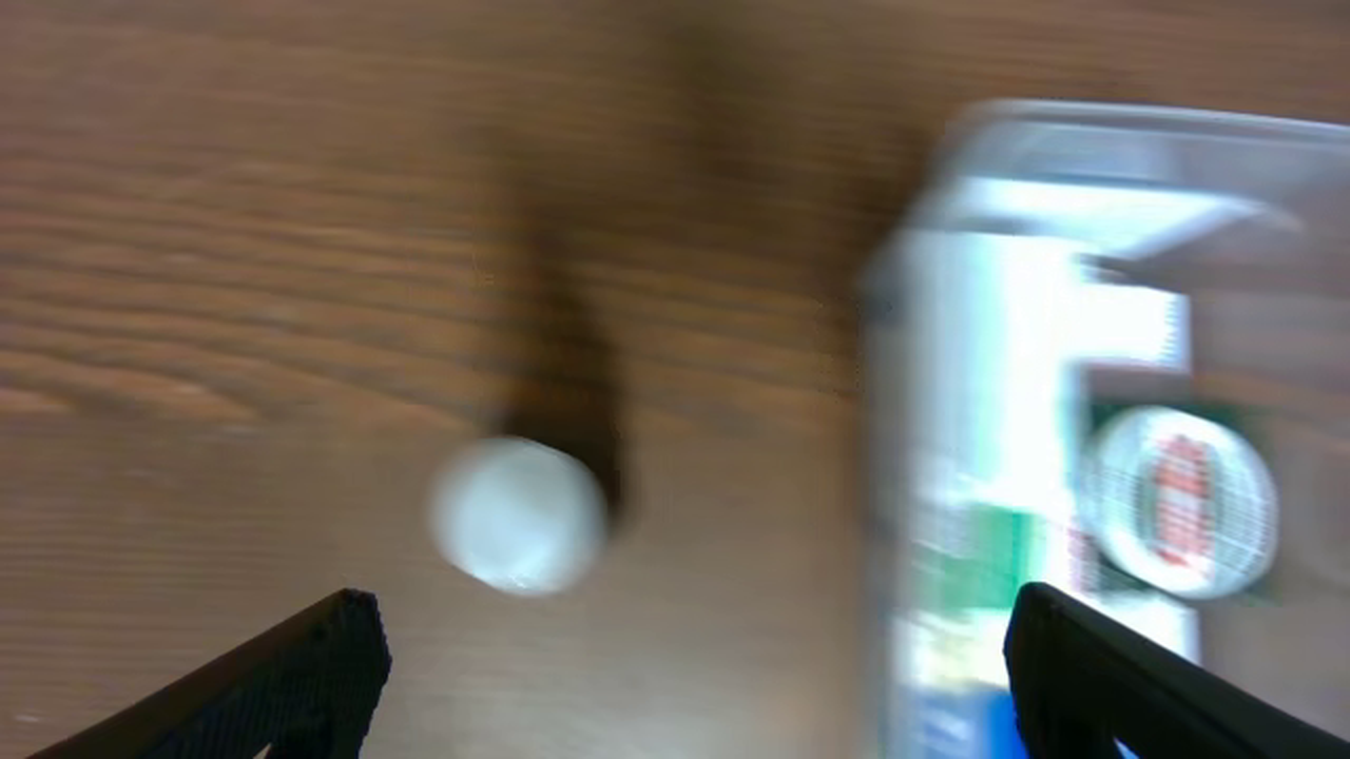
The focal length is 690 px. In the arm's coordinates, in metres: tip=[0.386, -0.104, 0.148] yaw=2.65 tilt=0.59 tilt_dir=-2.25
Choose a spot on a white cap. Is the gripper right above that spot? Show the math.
White cap: at (517, 502)
Spot straight below the gripper: (623, 525)
Error right in the image ≈ -0.028 m
Error up in the image ≈ 0.014 m
Image right, in the arm's axes = (cos(yaw), sin(yaw)) = (cos(2.65), sin(2.65)) = (-0.882, 0.472)
Image up, in the arm's axes = (-sin(yaw), cos(yaw)) = (-0.472, -0.882)
Move = error right * image right + error up * image up = -0.028 * (-0.882, 0.472) + 0.014 * (-0.472, -0.882) = (0.018, -0.026) m
New position = tip + move = (0.386, -0.104) + (0.018, -0.026) = (0.404, -0.130) m
Distance to move = sqrt(0.018^2 + (-0.026)^2) = 0.032 m
Lined up (within 0.02 m)? 0.032 >= 0.02, so no
